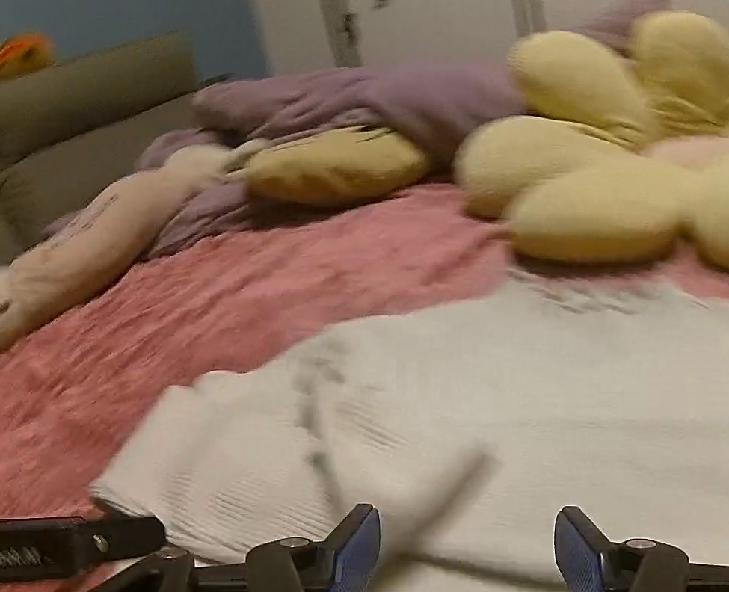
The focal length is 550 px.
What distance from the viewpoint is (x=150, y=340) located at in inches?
21.72

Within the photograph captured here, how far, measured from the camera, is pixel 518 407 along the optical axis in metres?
0.272

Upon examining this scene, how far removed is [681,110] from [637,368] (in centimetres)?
45.3

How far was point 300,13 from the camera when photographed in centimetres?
227.0

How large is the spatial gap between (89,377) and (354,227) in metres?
0.360

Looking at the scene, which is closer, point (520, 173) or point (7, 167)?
point (520, 173)

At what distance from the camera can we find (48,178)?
1335 mm

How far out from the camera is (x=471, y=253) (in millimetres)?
500

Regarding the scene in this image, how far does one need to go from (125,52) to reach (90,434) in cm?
158.5

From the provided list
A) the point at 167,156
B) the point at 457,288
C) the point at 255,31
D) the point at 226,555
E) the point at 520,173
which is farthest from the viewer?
the point at 255,31

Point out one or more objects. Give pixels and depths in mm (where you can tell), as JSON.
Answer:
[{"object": "plush toy", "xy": [37, 276], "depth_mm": 744}, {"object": "sweater", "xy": [644, 434], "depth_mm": 225}, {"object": "yellow flower-shaped cushion", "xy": [681, 179], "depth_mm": 420}, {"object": "green sofa", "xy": [9, 143]}]

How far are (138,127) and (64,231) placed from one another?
0.939 m

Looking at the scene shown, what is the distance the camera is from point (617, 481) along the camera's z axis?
0.676 feet

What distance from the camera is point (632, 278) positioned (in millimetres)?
378

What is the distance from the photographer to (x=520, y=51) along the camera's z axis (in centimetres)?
60.8

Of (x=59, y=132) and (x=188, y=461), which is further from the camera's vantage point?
(x=59, y=132)

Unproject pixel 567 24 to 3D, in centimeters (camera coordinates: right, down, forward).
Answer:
(68.3, -102.8, 178.3)

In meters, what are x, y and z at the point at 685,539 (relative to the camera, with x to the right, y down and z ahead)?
(0.117, 0.088, 0.167)
